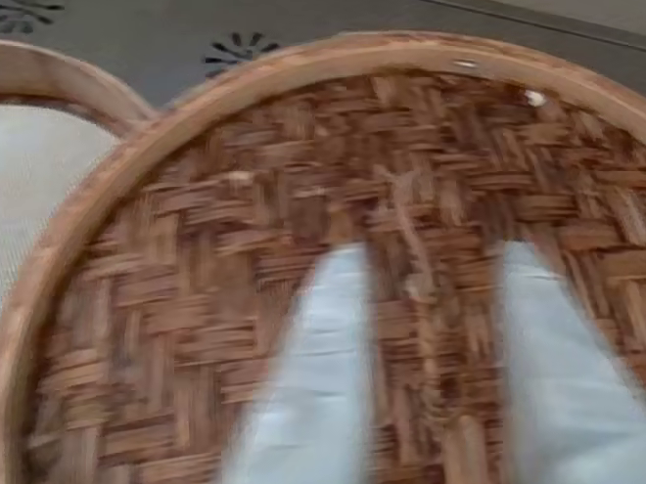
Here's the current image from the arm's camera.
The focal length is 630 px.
<question>Could you check which is nearer to the camera, the surface at (269,76) or the surface at (79,410)? Answer in JSON.</question>
<answer>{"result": "surface at (79,410)"}</answer>
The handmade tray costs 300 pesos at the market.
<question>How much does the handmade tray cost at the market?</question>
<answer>The handmade tray costs 300 pesos.</answer>
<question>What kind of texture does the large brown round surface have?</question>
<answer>A woven, basket-like texture</answer>
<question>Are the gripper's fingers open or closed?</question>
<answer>Open</answer>
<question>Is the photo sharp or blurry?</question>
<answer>The photo is blurry, as if the camera was moving.</answer>
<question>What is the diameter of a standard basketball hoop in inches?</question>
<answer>18 inches</answer>
<question>How far from the camera would you say the spot at pixel (428,166) is? Use centimetres. Round it. Answer in JSON.</question>
<answer>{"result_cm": 24}</answer>
